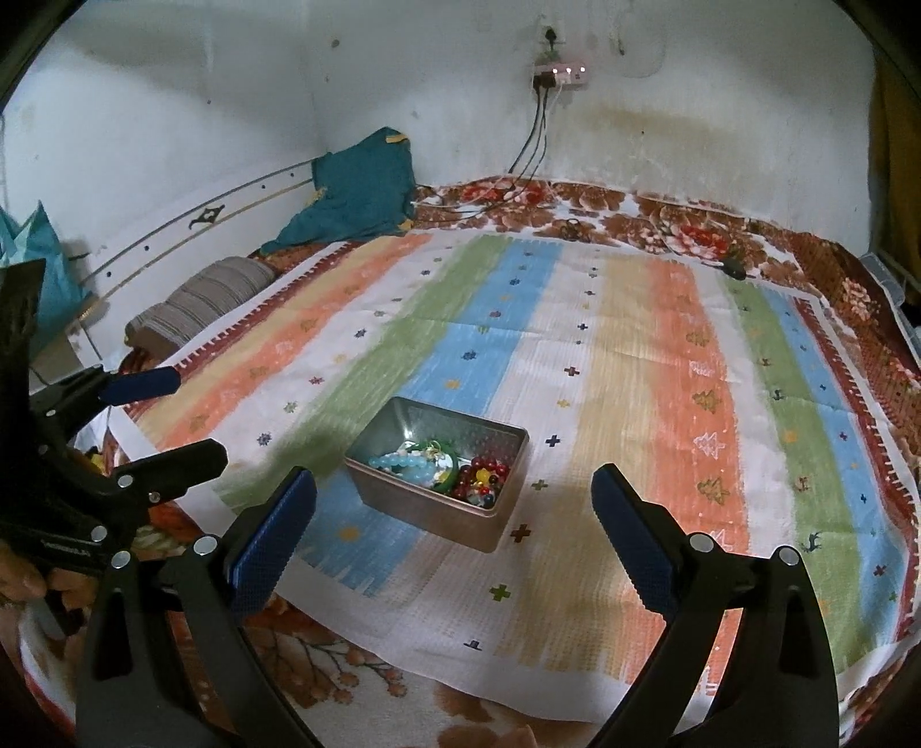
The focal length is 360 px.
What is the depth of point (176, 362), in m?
0.54
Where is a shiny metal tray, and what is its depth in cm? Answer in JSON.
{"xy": [404, 419], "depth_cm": 36.3}
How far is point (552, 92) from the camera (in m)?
0.78
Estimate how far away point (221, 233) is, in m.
0.89
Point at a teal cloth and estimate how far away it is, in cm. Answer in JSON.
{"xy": [369, 183], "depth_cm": 102.9}
